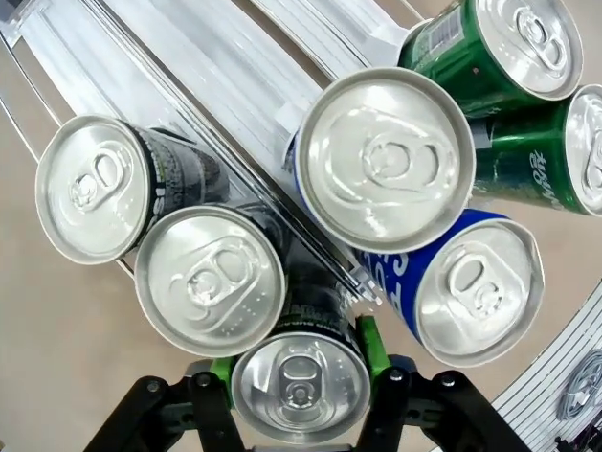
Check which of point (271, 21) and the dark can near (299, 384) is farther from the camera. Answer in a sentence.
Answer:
Comparing point (271, 21) with the dark can near (299, 384), the object at greater depth is point (271, 21).
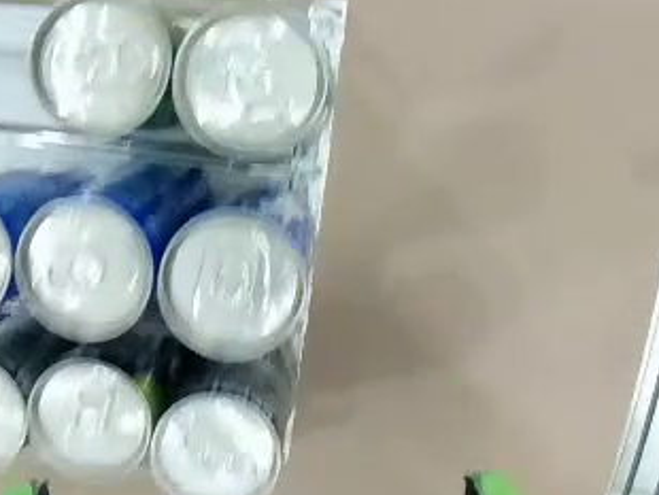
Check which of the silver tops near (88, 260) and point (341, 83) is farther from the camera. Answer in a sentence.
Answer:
Comparing the silver tops near (88, 260) with point (341, 83), the object at greater depth is point (341, 83).
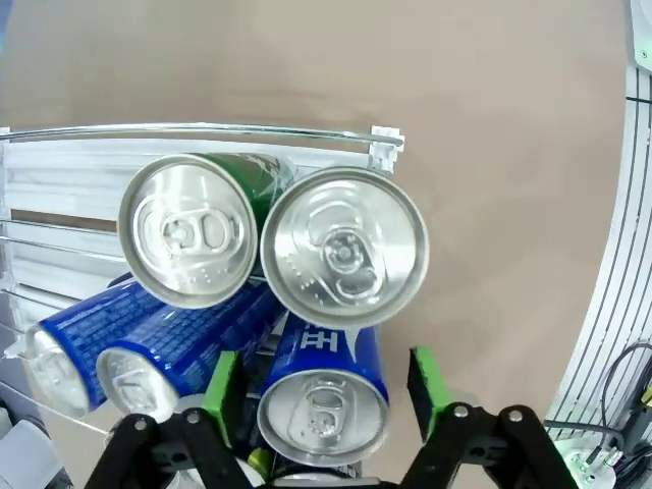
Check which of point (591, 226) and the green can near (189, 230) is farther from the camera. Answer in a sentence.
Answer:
Comparing point (591, 226) with the green can near (189, 230), the object at greater depth is point (591, 226).
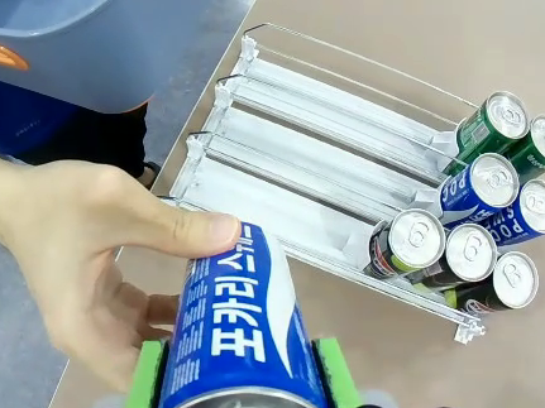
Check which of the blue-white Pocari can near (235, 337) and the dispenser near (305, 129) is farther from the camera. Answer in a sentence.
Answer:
Comparing the blue-white Pocari can near (235, 337) with the dispenser near (305, 129), the object at greater depth is the dispenser.
